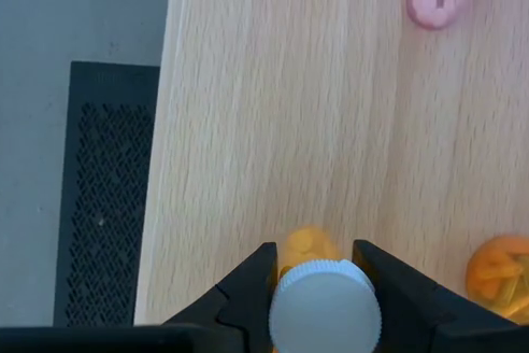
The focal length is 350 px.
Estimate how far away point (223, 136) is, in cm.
14.9
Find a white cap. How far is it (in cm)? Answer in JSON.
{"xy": [325, 313], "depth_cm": 7.5}
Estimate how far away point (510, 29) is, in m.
0.141
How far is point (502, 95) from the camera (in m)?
0.142
